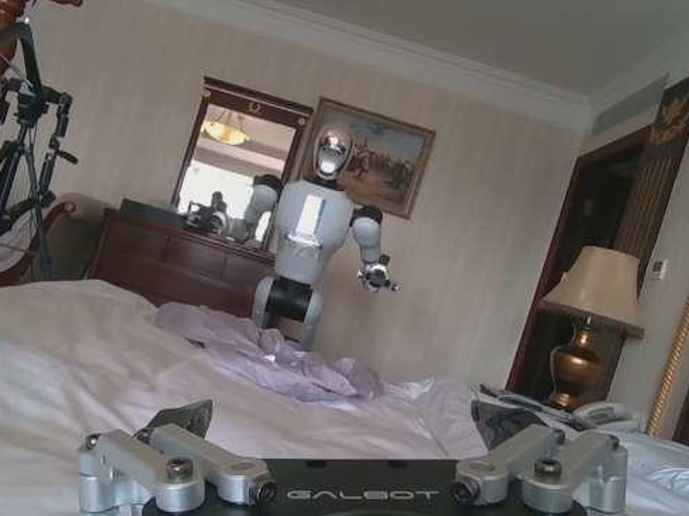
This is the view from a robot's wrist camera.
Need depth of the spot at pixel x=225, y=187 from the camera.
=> 3.64 m
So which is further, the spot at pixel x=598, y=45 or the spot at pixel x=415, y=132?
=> the spot at pixel x=415, y=132
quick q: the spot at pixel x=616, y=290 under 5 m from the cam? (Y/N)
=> Y
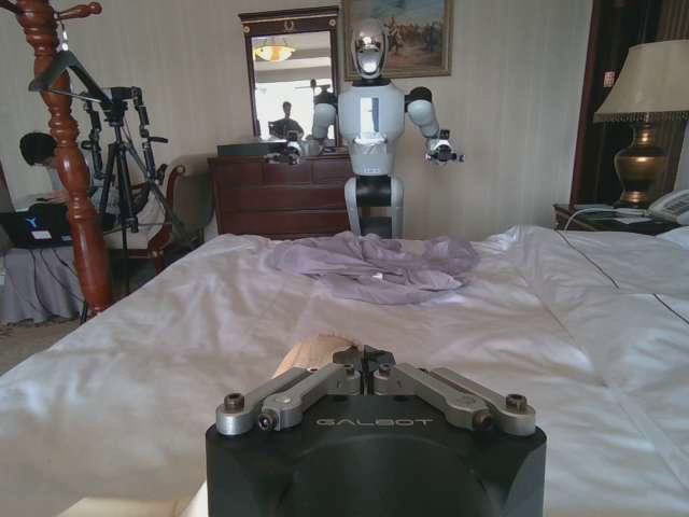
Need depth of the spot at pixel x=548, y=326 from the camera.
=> 0.83 m
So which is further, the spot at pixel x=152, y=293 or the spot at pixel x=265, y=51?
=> the spot at pixel x=265, y=51
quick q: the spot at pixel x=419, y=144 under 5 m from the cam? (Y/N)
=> Y
